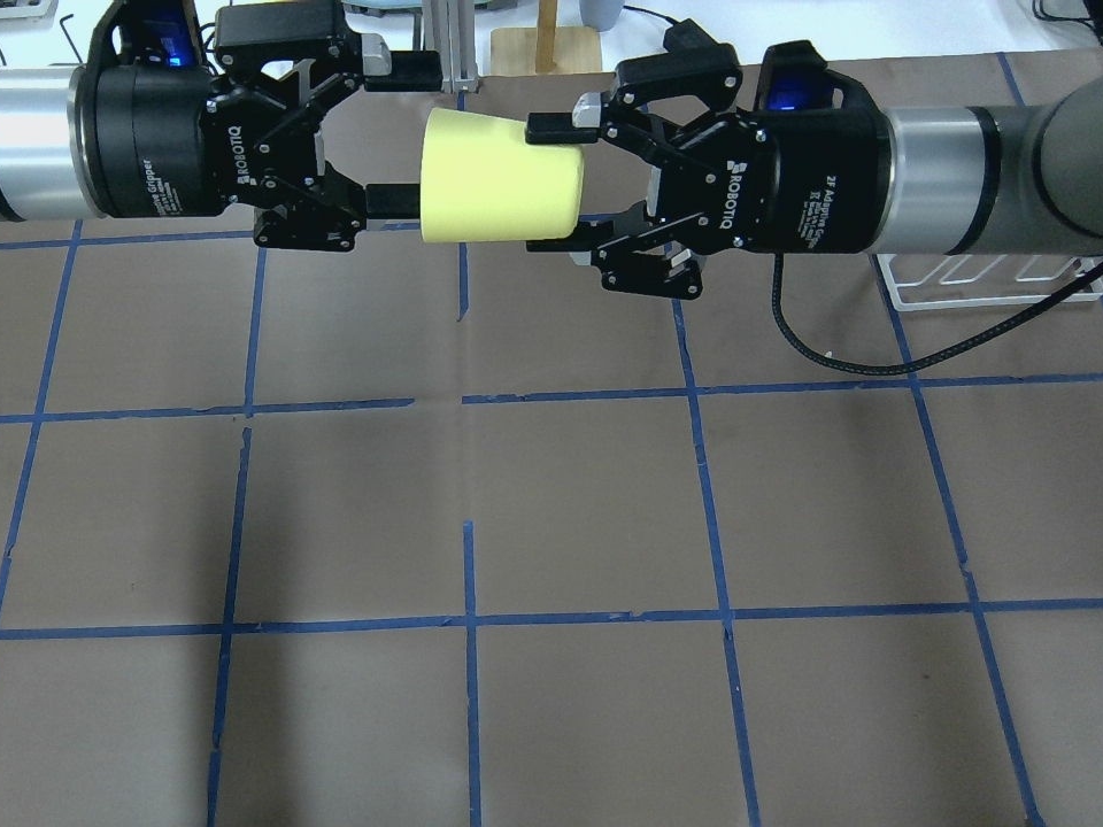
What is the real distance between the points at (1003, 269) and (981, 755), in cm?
52.7
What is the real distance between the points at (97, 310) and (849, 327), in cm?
87.0
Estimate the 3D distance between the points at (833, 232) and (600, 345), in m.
0.49
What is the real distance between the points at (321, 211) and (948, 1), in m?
1.21
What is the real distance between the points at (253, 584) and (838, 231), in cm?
62.2
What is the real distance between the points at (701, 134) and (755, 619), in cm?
52.5
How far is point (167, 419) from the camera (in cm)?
89.9
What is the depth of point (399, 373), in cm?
90.3
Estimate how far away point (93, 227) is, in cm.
100.7
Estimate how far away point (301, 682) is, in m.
0.77
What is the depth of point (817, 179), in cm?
39.8
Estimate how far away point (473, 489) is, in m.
0.84
